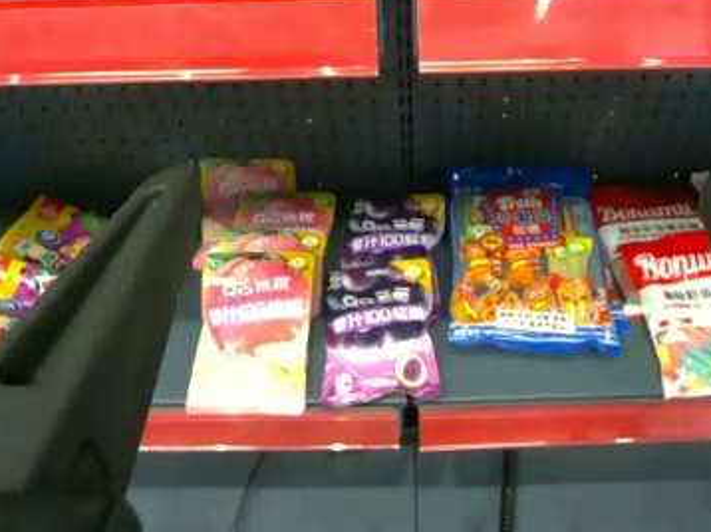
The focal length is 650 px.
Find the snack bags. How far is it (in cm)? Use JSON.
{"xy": [519, 255], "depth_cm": 67.0}
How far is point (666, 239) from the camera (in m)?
0.681
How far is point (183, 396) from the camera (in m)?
0.603
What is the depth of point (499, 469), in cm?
95.9
